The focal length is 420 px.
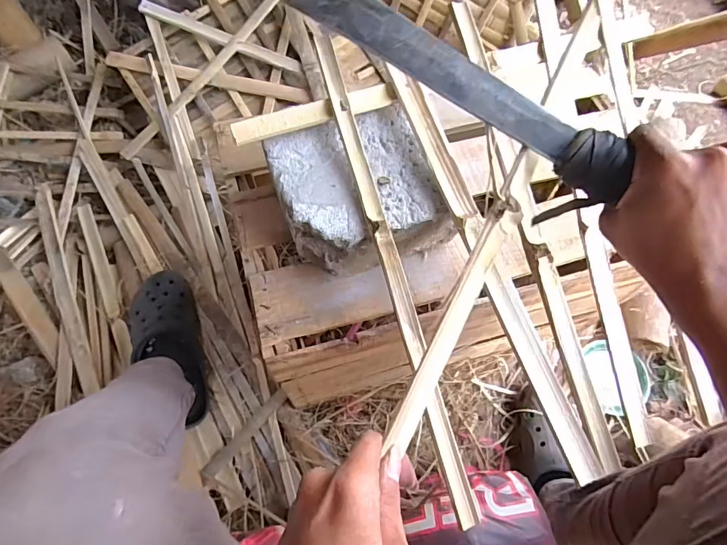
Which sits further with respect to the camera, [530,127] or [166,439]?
[166,439]

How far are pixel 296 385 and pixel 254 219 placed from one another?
237 mm

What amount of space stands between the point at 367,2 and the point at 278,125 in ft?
0.512

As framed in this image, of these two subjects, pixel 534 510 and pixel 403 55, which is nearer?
pixel 403 55

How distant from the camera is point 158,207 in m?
0.874

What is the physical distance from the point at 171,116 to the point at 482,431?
884mm

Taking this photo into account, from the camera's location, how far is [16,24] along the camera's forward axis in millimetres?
1002

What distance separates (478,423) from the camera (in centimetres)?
76.4

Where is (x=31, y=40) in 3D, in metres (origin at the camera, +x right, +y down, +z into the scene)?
(-0.810, -0.564, 1.033)

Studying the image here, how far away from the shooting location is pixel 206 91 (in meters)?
0.937

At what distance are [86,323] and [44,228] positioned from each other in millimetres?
225

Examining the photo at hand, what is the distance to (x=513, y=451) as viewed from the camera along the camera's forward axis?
0.737 meters

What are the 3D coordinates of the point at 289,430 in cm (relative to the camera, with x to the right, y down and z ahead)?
(-12.3, 26.3, 70.6)

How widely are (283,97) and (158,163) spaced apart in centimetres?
30.4

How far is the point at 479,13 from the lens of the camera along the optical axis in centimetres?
99.1

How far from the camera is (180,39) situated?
94.9 cm

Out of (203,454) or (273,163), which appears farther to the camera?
(203,454)

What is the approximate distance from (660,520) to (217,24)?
1143 mm

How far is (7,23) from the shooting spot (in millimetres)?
981

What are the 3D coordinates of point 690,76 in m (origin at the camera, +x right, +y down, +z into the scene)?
(0.889, -0.532, 1.154)

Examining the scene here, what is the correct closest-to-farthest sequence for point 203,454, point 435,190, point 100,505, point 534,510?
point 100,505
point 435,190
point 534,510
point 203,454

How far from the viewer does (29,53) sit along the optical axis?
1021mm

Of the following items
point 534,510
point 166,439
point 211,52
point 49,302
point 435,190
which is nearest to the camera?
point 166,439
